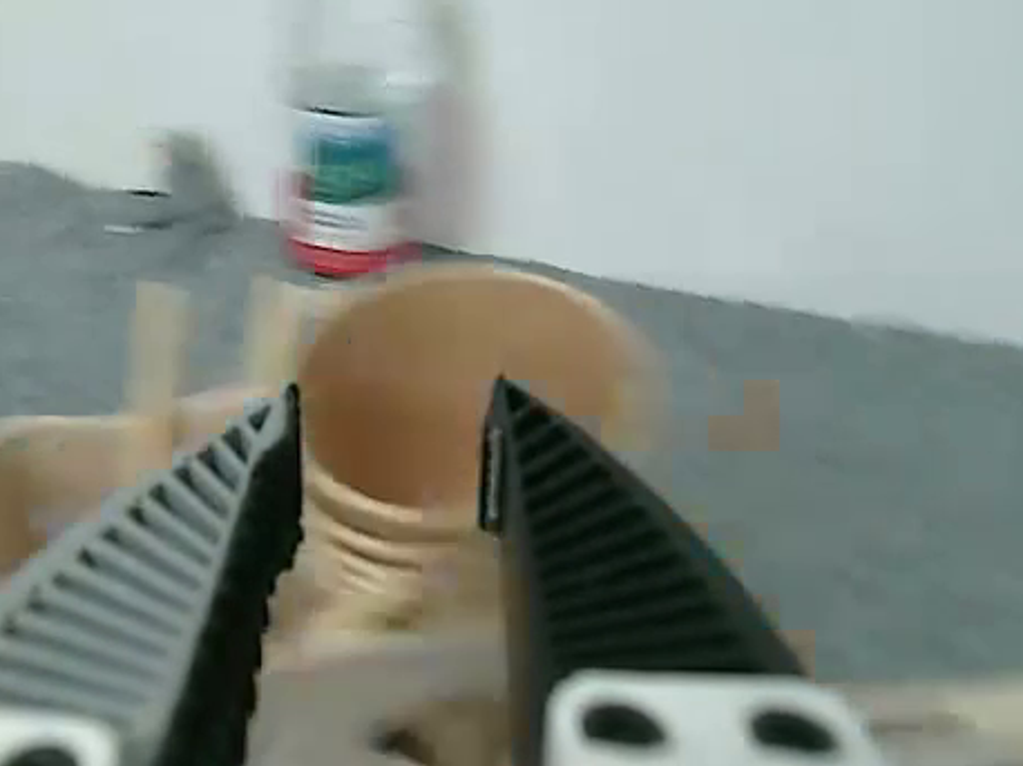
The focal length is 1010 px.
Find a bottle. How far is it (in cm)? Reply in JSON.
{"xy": [358, 63], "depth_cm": 42.9}
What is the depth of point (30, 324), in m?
0.514
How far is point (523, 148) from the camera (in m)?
0.517
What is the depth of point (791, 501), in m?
0.409
